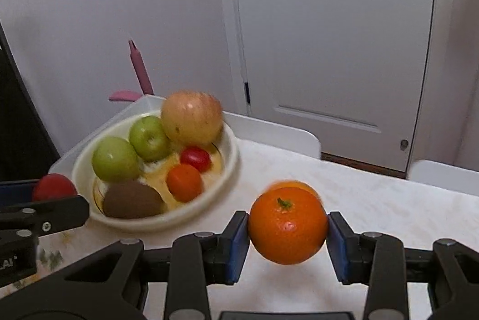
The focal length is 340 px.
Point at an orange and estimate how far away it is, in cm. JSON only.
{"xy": [286, 224], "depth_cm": 12.3}
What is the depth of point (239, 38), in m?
1.41
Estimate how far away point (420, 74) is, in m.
1.16
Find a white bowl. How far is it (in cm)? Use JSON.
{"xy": [82, 176], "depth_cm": 35.0}
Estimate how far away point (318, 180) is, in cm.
36.9
